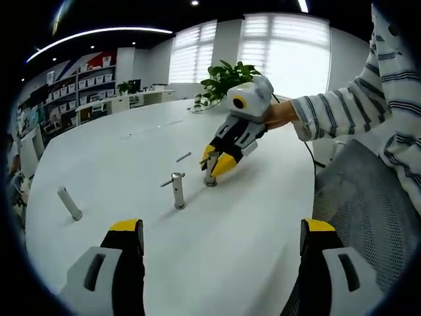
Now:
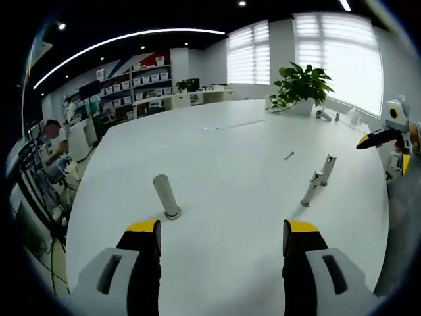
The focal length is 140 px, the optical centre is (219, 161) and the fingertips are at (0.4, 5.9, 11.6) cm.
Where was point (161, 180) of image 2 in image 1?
[61, 191]
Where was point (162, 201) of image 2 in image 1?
[67, 207]
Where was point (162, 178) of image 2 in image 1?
[62, 189]
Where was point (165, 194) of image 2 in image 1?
[67, 201]
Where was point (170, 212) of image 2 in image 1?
[74, 215]
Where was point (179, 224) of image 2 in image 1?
[79, 224]
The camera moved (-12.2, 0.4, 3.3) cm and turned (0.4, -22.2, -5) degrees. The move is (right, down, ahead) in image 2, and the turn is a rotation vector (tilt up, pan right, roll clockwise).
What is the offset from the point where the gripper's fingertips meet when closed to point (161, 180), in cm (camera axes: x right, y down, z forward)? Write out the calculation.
In image 1: (61, 191)
Lens distortion: too large to triangulate
Estimated depth ≈ 15.2 cm
Right of the camera ≈ -6.7 cm
Down from the camera ≈ 2.3 cm
From the fingertips = (right, down, depth) − fingertips = (-6.7, 2.3, 15.2) − (0.4, 5.9, 11.6) = (-7.1, -3.6, 3.6) cm
Between the fingers? no
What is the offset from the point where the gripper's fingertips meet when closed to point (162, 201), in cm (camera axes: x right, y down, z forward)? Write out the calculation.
In image 1: (67, 207)
Lens distortion: too large to triangulate
Estimated depth ≈ 16.3 cm
Right of the camera ≈ -7.3 cm
Down from the camera ≈ 5.2 cm
From the fingertips = (right, down, depth) − fingertips = (-7.3, 5.2, 16.3) − (0.4, 5.9, 11.6) = (-7.7, -0.7, 4.7) cm
Between the fingers? no
